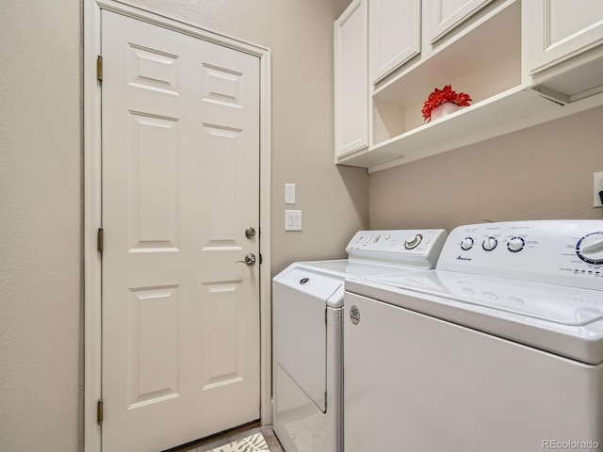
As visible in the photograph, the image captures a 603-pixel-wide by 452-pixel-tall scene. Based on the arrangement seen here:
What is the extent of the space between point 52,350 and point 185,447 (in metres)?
0.78

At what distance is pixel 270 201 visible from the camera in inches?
63.3

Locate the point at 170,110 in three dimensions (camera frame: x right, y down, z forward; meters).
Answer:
(-0.66, -0.58, 1.38)

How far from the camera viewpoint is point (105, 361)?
49.0 inches

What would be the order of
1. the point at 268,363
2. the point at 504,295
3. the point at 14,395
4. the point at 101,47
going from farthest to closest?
1. the point at 268,363
2. the point at 101,47
3. the point at 14,395
4. the point at 504,295

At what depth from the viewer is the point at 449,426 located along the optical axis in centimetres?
57

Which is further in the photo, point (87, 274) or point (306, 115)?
point (306, 115)

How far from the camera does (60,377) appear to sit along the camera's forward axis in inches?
45.8

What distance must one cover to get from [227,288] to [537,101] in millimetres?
1579

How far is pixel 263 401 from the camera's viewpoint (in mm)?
1551

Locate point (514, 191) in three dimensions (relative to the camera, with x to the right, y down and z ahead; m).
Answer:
(0.93, -0.15, 1.19)

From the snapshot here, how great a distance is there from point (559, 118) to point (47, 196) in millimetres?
2065

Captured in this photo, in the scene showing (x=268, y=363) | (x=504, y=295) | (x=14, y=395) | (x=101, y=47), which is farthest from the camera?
(x=268, y=363)

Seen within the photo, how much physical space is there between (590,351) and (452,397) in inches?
10.3

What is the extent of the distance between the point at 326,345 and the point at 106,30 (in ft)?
5.48

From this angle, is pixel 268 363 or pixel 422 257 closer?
pixel 422 257

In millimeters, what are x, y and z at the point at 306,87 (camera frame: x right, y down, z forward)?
(33, -876, 1732)

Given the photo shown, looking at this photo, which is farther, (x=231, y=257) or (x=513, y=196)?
(x=231, y=257)

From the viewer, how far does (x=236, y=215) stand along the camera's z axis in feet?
5.00

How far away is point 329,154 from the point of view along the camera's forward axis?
1804mm

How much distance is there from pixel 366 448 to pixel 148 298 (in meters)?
1.11

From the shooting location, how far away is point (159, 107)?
1.36 meters

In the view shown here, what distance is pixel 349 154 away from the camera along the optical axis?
1695mm
